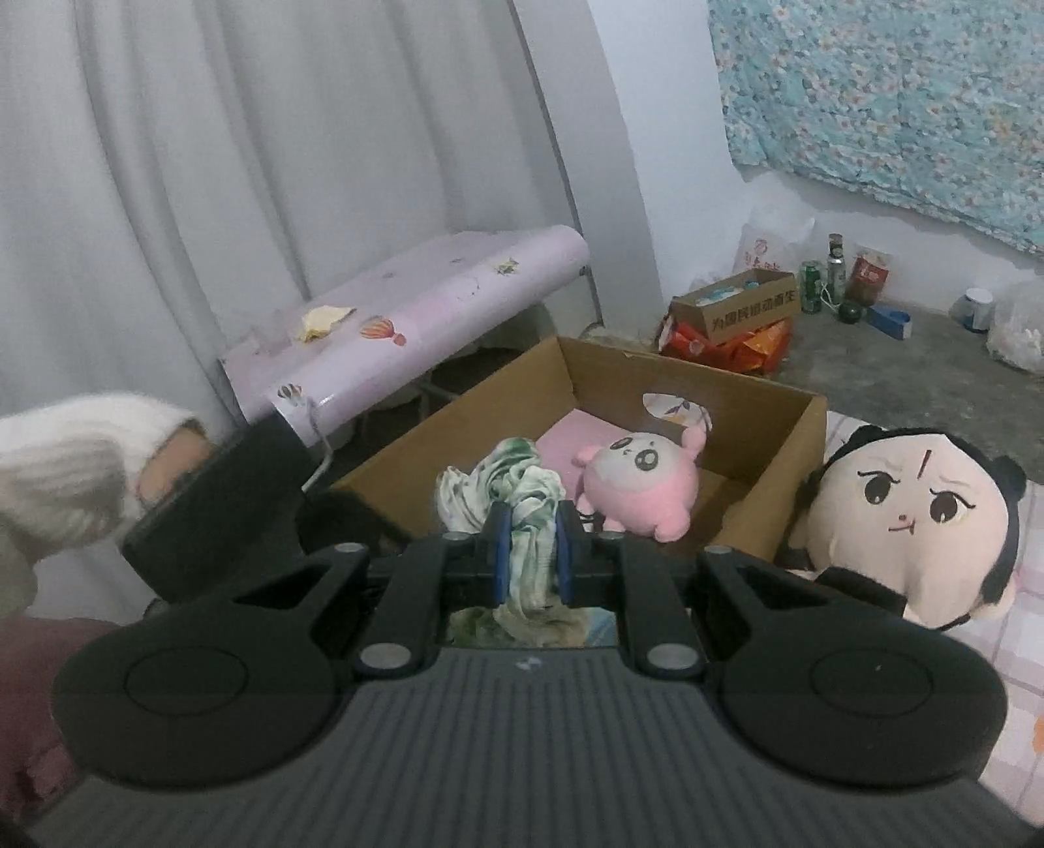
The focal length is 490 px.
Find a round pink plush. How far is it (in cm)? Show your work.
Position in the image: (636, 479)
Edge pixels: (582, 494), (698, 483)
Span in pixels = √((698 − 582)² + (494 − 483)²) = 117 px
Real span ≈ 10.0 cm
Distance from the camera = focal length × real span / span in pixels = 490 × 10.0 / 117 = 41.9 cm
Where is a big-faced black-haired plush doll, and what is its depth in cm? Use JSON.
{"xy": [914, 514], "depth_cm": 21.1}
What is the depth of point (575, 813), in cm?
3.4
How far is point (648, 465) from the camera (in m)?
0.392
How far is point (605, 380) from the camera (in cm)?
50.6
